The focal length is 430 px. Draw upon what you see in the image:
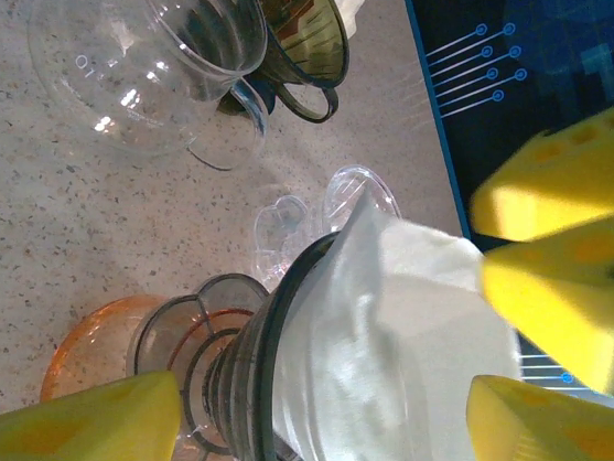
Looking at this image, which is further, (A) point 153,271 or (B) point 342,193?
(B) point 342,193

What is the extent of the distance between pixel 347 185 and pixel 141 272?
0.151m

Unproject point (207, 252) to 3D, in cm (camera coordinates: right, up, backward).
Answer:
(-6.8, -1.5, -29.8)

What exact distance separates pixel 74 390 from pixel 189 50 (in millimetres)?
176

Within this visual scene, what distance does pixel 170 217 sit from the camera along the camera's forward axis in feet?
0.924

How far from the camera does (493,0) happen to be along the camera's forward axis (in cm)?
67.2

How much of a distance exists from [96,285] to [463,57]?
0.682 metres

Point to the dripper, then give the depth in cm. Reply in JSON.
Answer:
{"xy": [245, 398], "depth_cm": 10.6}

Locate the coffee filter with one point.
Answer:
[405,340]

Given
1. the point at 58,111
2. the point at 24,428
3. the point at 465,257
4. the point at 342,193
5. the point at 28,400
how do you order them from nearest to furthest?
the point at 24,428
the point at 465,257
the point at 28,400
the point at 58,111
the point at 342,193

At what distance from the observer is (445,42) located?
0.724 meters

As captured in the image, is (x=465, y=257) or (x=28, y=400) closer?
(x=465, y=257)

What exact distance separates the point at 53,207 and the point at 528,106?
666 mm

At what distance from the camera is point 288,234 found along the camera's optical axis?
14.15 inches

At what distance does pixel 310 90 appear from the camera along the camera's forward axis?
17.20 inches

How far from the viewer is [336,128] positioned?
1.510 ft

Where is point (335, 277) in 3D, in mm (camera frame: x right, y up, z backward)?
(7, -12, -111)

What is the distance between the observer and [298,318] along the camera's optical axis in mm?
117

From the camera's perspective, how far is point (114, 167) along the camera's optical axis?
0.849 ft
